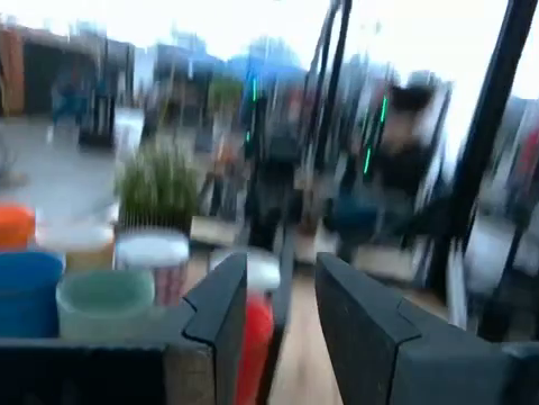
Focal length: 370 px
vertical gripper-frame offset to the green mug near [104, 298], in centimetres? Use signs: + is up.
-15.2
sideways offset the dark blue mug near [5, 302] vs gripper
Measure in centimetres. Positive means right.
-22.5
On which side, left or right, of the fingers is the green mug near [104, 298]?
left
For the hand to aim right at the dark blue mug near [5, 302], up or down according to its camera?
down
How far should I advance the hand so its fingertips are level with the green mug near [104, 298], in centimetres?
20.6
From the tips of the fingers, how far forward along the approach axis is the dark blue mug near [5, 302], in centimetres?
16.7
